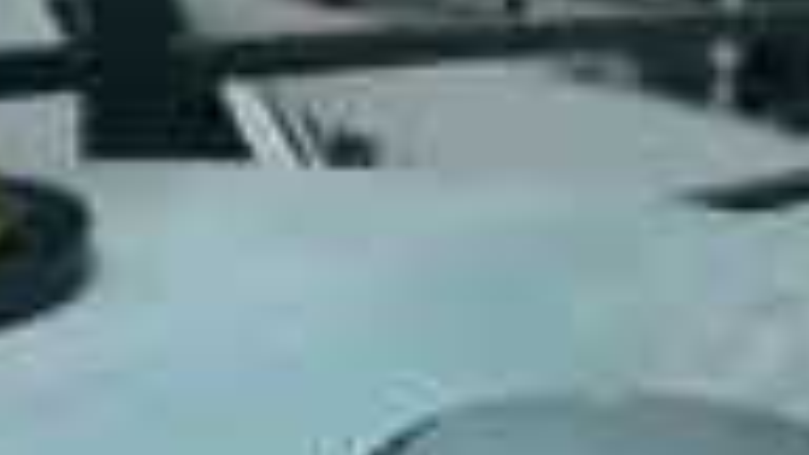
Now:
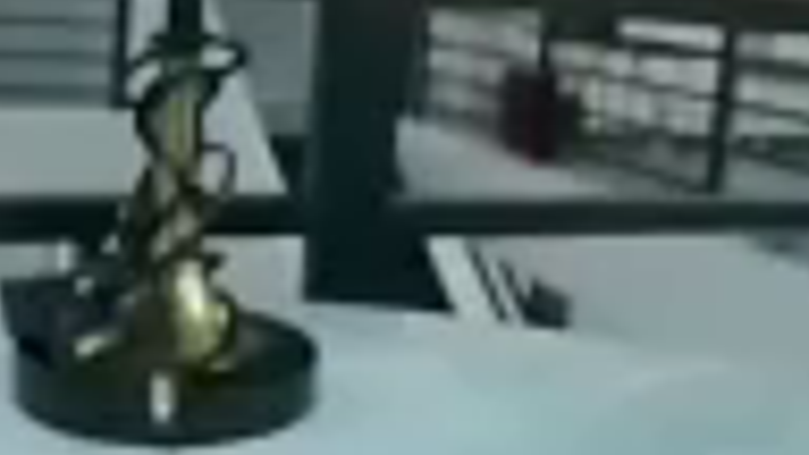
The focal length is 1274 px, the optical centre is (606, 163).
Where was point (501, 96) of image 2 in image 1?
out of view
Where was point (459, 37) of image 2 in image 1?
out of view
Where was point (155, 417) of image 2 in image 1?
out of view
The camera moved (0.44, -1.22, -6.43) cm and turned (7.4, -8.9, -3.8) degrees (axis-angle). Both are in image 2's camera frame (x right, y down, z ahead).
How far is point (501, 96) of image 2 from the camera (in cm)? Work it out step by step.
In image 1: out of view, so can't triangulate
Depth: about 569.0 cm
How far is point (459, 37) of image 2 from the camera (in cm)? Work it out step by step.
In image 1: out of view, so can't triangulate
Depth: about 584.0 cm
